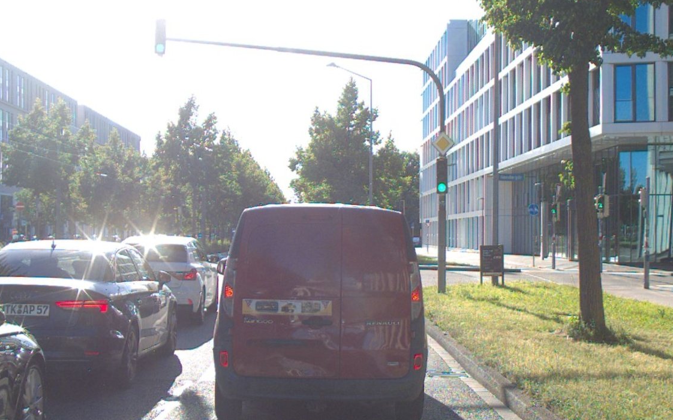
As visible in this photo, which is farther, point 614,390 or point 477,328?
point 477,328

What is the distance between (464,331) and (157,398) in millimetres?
6326

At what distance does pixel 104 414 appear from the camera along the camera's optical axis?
8135mm

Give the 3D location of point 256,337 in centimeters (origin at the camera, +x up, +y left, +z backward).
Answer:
(-95, 62, -754)

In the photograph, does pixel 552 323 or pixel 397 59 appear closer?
pixel 552 323

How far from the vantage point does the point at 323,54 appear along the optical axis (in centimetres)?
2350

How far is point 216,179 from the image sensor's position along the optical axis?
68276 mm

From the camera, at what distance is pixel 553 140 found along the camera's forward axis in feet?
197

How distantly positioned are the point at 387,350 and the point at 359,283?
1.76ft

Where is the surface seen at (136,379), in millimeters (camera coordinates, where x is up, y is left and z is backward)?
(-1607, 1987, -9582)

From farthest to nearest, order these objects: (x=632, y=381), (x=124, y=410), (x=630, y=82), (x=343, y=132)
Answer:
(x=343, y=132)
(x=630, y=82)
(x=632, y=381)
(x=124, y=410)

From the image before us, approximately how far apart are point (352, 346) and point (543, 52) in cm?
794

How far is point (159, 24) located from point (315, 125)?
152ft

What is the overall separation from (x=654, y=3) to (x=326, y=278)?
8.18 metres

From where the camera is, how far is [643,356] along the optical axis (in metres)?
11.5

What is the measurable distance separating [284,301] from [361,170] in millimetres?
59096

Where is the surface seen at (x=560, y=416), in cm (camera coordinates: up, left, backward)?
(-159, -181, -777)

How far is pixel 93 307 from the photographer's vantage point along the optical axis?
901cm

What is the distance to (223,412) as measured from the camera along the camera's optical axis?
7.83m

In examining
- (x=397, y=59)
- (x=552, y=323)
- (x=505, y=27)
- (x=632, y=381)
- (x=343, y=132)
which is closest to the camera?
(x=632, y=381)

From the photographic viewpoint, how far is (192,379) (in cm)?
1020

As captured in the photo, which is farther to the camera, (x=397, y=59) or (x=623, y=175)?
(x=623, y=175)

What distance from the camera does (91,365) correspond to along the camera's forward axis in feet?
29.0
